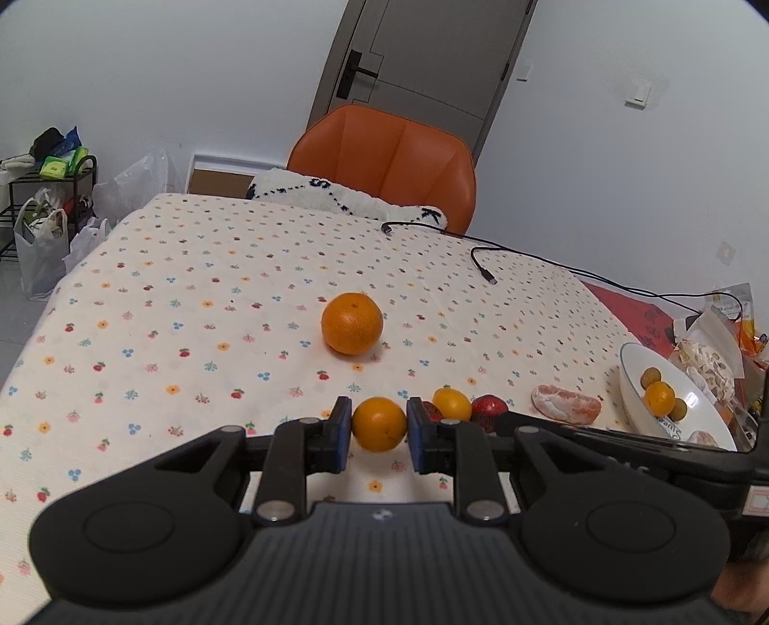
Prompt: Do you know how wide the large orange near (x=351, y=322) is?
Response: 4.1 cm.

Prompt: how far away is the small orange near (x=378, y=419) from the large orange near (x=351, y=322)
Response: 10.0 cm.

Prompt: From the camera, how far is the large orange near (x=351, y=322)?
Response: 22.9 cm.

